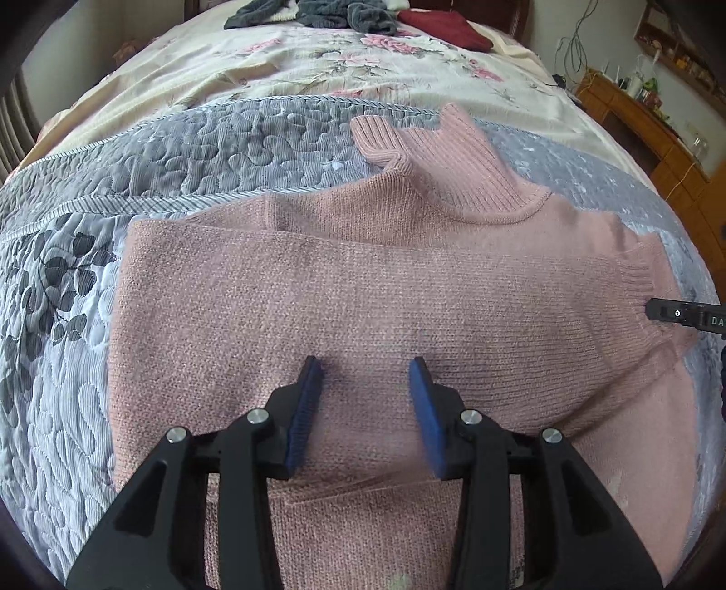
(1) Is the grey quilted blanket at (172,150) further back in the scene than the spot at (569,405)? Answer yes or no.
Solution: yes
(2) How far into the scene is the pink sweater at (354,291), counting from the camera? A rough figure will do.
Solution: Around 0.15m.
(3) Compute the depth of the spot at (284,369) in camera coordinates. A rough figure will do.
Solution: 0.12m.
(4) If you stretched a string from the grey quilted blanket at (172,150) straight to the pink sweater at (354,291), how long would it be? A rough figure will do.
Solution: roughly 0.20m
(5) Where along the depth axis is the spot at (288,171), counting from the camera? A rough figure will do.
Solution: That's 0.21m.
